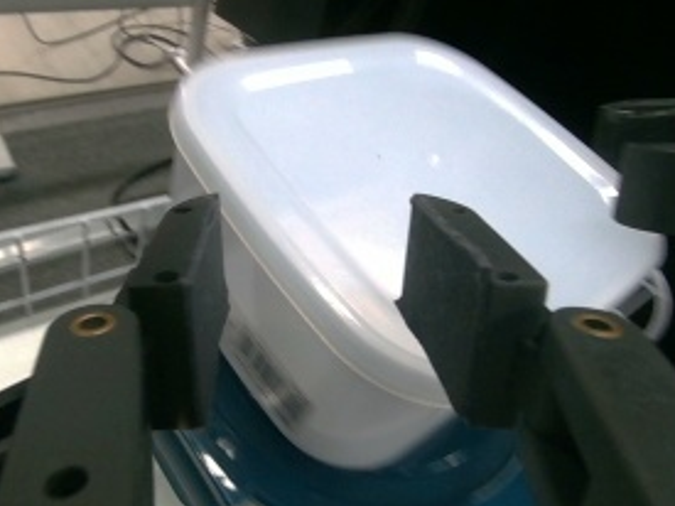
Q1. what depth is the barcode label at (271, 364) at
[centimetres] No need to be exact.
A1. approximately 16 centimetres

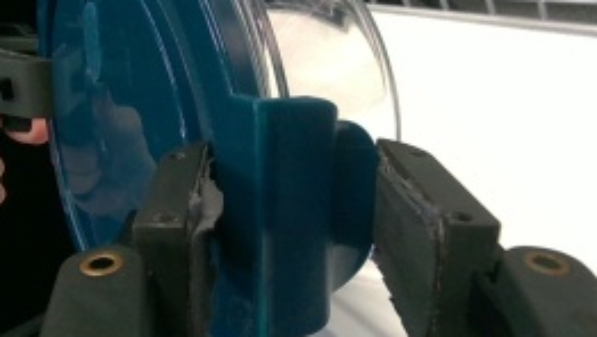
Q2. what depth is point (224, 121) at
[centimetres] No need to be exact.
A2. approximately 9 centimetres

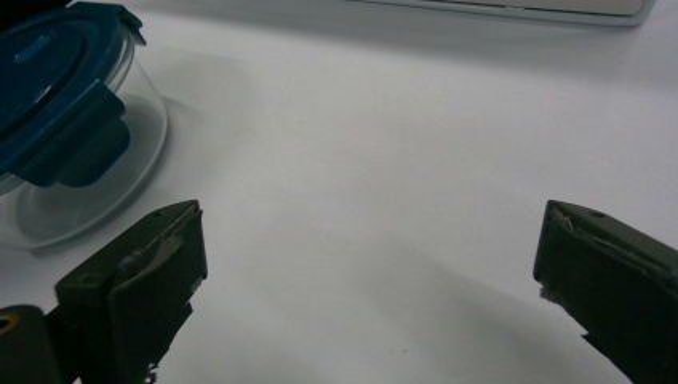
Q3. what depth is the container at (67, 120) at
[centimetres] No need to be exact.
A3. approximately 14 centimetres

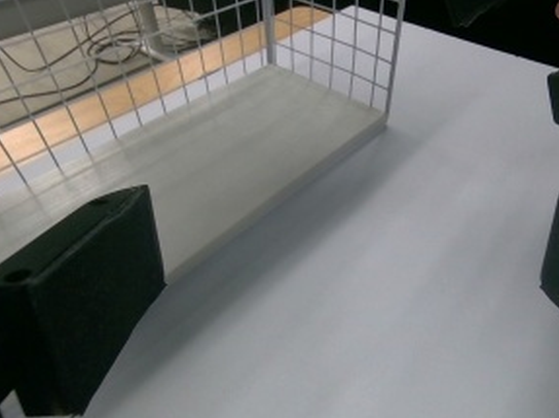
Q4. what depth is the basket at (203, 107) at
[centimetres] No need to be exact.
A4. approximately 41 centimetres

